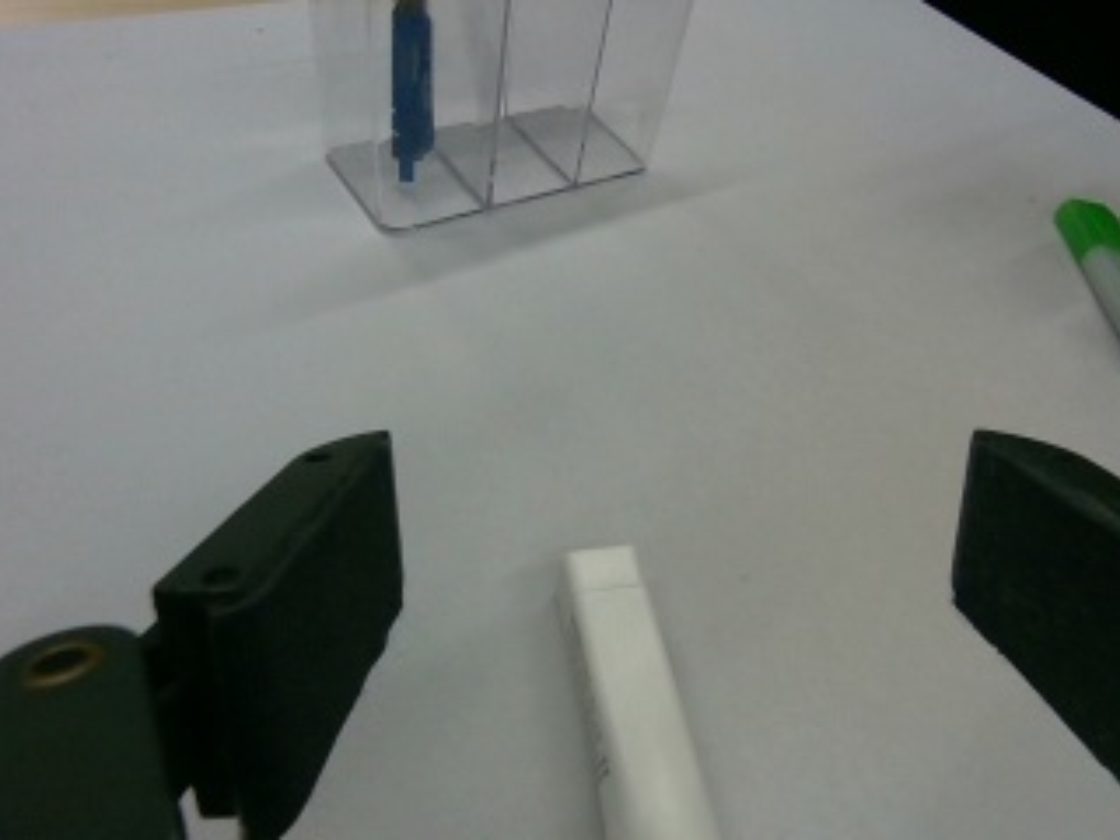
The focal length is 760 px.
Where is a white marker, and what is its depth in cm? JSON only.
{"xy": [631, 691], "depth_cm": 17.0}
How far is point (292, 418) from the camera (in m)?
0.222
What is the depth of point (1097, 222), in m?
0.365
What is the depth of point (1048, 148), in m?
0.443
